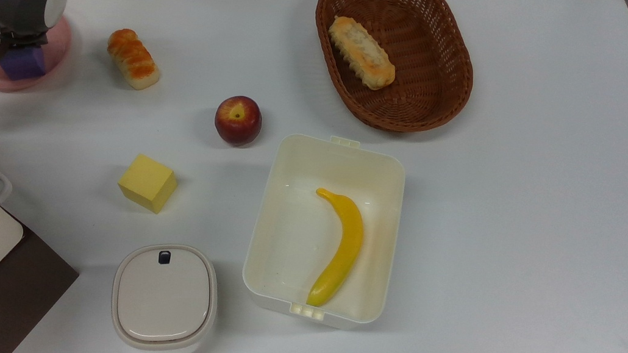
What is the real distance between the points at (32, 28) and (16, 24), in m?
0.02
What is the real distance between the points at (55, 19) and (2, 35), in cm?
16.7
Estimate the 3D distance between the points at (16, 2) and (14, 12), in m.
0.01
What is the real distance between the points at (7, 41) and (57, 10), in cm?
19.1
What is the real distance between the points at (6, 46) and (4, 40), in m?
0.01
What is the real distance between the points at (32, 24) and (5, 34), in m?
0.18
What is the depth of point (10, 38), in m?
0.82
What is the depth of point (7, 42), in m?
0.81
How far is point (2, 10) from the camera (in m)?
0.64
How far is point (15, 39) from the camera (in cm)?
83.5
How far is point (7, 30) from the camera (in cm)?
81.1
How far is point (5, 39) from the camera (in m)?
0.80
